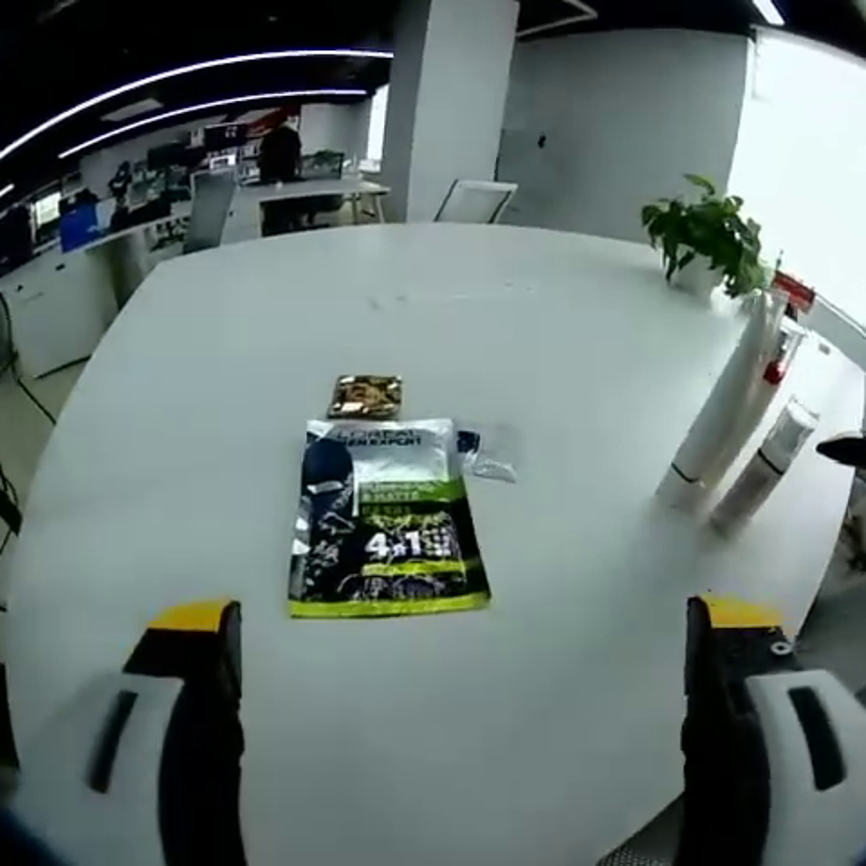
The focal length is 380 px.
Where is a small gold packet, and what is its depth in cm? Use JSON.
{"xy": [365, 396], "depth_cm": 34.0}
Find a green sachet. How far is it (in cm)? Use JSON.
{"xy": [383, 527], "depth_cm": 23.5}
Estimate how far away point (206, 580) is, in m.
0.185
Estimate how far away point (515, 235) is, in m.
1.020
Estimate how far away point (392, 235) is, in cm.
86.7
